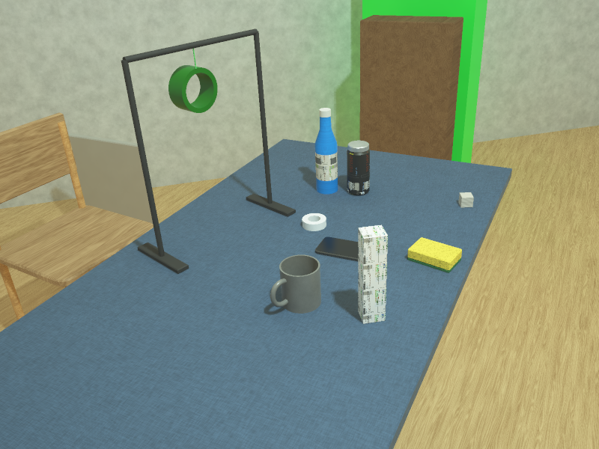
[INFO] camera-to-bottle at (326, 156) distance: 59.2 inches
[INFO] estimated 3D distance, the bottle at (326, 156) to the mug at (299, 288): 21.3 inches
[INFO] nearer the camera, the mug at (299, 288) or the jar at (358, 168): the mug
[INFO] straight-line distance the box at (372, 273) to the spot at pixel (274, 376): 9.7 inches
[INFO] viewer distance to the box at (372, 273): 39.4 inches
[INFO] measured depth of the spot at pixel (348, 373): 37.0 inches
[INFO] the spot at pixel (472, 345) z-depth: 83.9 inches
